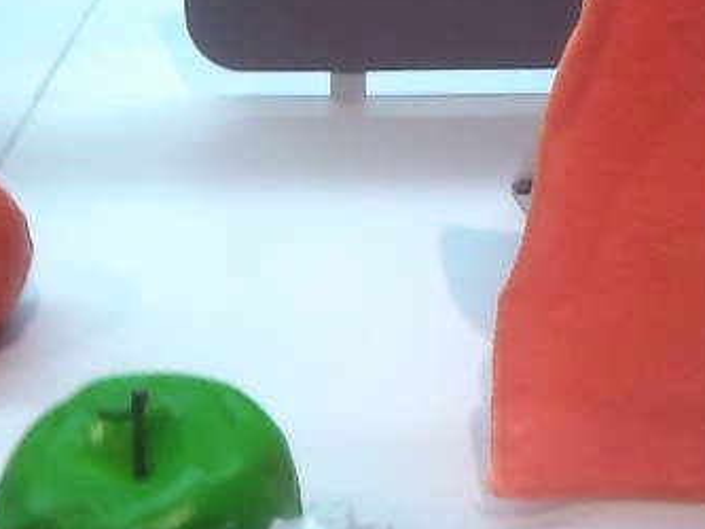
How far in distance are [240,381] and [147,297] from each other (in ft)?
0.251

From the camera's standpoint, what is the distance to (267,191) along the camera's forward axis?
0.512 m

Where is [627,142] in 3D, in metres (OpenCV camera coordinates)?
(0.086, -0.038, 0.299)

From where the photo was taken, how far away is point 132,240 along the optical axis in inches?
18.38

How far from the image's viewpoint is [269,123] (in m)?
0.588

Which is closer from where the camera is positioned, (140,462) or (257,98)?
(140,462)

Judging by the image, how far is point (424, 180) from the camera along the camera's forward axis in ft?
1.720

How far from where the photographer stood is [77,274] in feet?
1.443

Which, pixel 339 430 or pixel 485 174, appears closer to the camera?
pixel 339 430

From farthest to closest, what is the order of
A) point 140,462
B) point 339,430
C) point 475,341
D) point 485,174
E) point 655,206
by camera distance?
point 485,174 → point 475,341 → point 339,430 → point 655,206 → point 140,462

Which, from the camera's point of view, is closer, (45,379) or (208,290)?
(45,379)

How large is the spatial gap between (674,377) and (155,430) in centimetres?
16.9

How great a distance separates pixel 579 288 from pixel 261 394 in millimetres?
129

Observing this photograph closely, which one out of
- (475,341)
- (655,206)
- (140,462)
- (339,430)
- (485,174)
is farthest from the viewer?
(485,174)

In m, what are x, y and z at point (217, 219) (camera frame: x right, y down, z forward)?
(-0.069, -0.023, 0.484)

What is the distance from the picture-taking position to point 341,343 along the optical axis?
0.395 meters

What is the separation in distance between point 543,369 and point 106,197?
0.278 meters

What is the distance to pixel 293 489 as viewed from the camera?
25.2cm

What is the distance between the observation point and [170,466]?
236mm

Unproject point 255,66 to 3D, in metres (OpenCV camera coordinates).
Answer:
(-0.062, -0.126, 0.607)

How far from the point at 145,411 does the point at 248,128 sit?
355mm

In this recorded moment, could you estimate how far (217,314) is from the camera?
0.413 m

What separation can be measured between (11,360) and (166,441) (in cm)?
16.7
